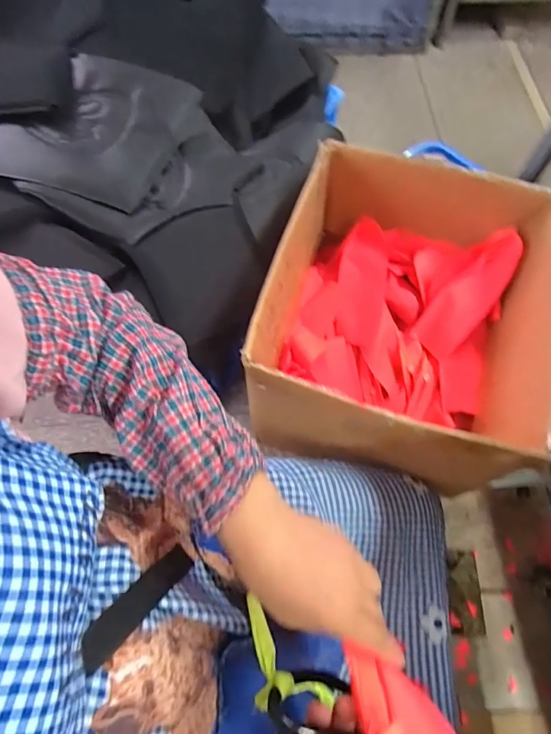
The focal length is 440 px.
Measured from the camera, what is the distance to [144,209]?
0.641 m

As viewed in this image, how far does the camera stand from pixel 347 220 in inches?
28.67

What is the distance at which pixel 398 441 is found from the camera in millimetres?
488

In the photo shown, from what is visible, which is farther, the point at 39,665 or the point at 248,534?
the point at 248,534

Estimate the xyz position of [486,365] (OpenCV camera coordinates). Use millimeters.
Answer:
(315, -2, 639)

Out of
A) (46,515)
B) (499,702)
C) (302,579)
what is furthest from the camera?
(499,702)

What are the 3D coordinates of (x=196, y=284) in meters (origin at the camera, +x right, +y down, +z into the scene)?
(-0.111, -0.116, 0.621)

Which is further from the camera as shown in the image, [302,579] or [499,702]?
[499,702]

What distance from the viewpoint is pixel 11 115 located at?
2.418 feet

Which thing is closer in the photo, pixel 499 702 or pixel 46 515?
pixel 46 515

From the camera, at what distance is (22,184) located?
63.2 cm

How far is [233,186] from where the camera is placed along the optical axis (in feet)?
2.197

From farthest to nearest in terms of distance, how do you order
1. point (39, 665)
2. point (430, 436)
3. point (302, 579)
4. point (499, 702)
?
point (499, 702) → point (430, 436) → point (302, 579) → point (39, 665)

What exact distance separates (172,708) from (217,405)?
21.6cm

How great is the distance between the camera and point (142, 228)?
62.1 cm

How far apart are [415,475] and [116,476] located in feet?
1.245

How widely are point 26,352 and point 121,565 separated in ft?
0.549

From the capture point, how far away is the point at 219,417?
1.128ft

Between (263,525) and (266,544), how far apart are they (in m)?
0.013

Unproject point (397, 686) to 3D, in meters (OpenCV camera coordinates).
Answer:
(0.085, 0.223, 0.299)

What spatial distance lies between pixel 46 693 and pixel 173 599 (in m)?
0.132

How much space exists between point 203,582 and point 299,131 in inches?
26.94

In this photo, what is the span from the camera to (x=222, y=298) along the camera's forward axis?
625mm
